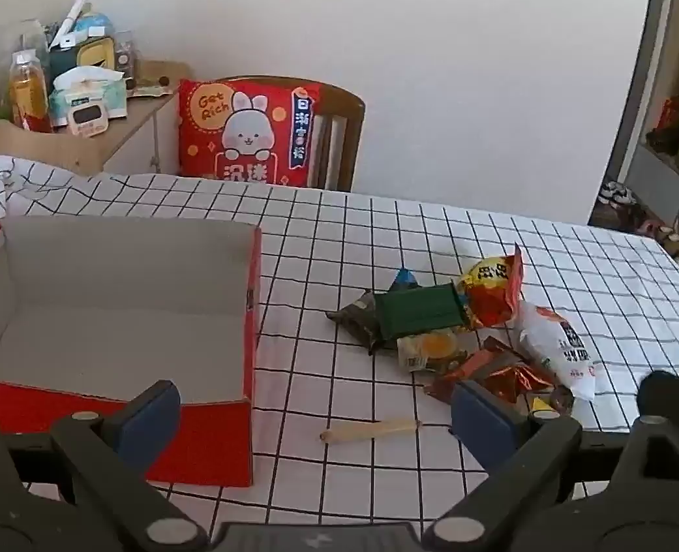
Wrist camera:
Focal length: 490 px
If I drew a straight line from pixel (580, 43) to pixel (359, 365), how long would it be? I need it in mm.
1203 millimetres
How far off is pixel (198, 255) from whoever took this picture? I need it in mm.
453 millimetres
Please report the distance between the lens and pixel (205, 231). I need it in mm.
443 millimetres
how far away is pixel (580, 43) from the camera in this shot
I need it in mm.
1144 millimetres
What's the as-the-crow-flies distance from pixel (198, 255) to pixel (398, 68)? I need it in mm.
971 millimetres
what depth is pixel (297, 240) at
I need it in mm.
630 millimetres
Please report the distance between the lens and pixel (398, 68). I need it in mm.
1212 millimetres
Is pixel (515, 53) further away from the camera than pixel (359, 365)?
Yes
